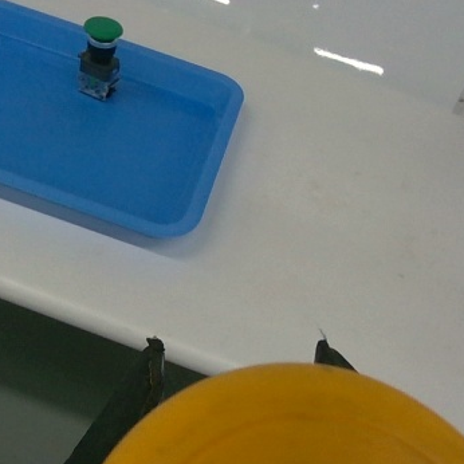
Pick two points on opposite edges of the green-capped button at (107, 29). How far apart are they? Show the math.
Actual span ≈ 3.5 cm
Edges: (85, 29), (122, 29)
Apparent span = 122 − 85 = 37 px
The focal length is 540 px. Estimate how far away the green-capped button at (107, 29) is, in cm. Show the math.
Depth = focal length × actual span ÷ apparent span = 540 × 3.5 ÷ 37 = 51.1 cm
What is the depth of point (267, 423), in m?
0.07
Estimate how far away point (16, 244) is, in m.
0.42
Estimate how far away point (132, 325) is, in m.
0.40
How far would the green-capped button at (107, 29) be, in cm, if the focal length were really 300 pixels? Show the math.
Depth = focal length × actual span ÷ apparent span = 300 × 3.5 ÷ 37 = 28.4 cm
